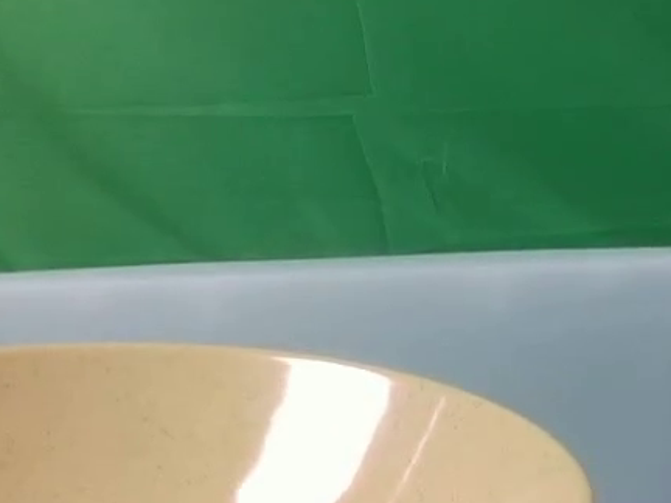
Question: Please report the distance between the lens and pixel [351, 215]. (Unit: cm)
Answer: 78.2 centimeters.

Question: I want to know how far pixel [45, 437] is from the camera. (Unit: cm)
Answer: 44.7 centimeters.

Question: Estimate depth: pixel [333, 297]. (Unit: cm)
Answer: 72.7 centimeters.

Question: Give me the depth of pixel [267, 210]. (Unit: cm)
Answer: 78.5 centimeters.

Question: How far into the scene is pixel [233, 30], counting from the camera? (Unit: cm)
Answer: 75.9 centimeters.

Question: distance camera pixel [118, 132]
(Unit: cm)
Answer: 78.1 centimeters.

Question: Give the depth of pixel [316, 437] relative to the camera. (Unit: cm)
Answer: 43.4 centimeters.

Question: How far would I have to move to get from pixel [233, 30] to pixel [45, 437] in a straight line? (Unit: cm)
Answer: 35.8 centimeters.

